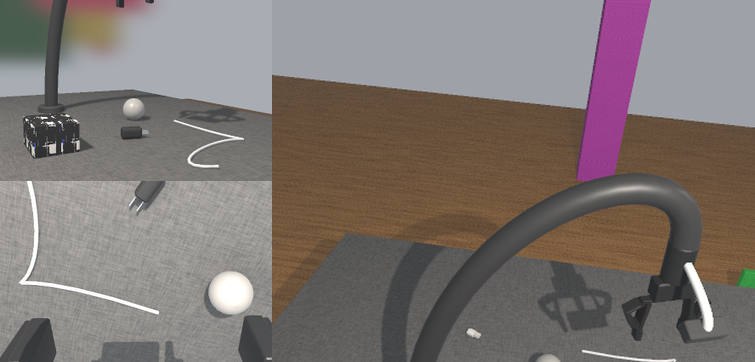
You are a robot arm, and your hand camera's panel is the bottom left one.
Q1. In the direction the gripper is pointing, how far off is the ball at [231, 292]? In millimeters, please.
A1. 243 millimeters in the pointing direction.

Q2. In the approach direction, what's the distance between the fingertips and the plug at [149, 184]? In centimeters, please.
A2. 28.3 centimeters ahead.

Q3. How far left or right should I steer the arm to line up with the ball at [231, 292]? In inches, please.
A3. Around 4.7 inches right.

